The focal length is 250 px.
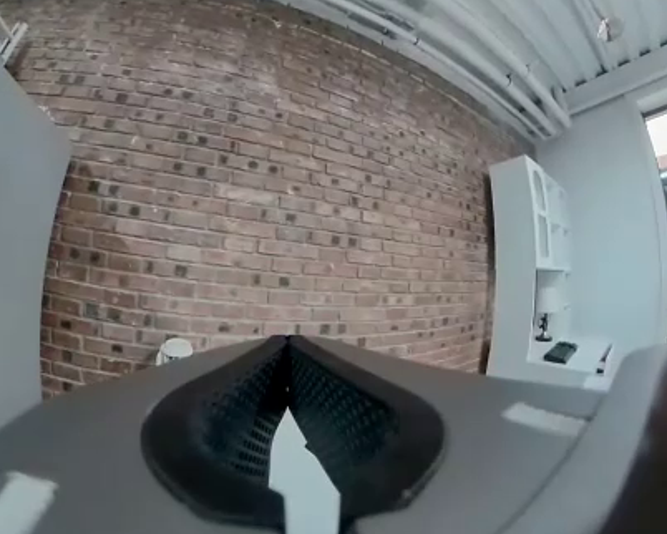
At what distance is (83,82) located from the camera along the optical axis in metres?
0.455

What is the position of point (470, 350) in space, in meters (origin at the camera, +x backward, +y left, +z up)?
(-1.442, -0.803, -0.502)

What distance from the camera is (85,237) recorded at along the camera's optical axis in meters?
0.543

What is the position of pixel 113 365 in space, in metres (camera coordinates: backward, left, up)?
(-0.607, 0.672, -0.355)

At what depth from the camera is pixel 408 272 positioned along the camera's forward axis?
1.169 metres

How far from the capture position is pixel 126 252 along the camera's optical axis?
0.615 meters

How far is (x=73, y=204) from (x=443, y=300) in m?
1.616

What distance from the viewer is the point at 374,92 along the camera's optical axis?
3.528ft

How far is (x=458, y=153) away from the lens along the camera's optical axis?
1.393 metres

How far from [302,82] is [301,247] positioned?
0.716 metres

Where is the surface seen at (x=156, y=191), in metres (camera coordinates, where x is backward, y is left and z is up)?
(-0.647, 0.560, 0.228)

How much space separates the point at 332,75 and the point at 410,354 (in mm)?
1347

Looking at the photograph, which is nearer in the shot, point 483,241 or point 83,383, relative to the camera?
point 83,383

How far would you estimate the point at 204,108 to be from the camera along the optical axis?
69.8 centimetres

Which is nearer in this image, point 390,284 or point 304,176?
point 304,176

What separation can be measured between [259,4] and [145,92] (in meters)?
0.757

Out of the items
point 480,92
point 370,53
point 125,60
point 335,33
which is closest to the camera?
point 125,60

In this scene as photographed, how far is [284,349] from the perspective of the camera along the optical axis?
0.353 feet

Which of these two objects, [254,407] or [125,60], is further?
[125,60]

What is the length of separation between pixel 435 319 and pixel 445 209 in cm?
56.1

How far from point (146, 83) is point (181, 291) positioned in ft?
2.515

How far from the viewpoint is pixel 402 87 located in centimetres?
117.8

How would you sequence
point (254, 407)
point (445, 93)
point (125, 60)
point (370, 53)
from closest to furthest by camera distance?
point (254, 407) → point (125, 60) → point (370, 53) → point (445, 93)
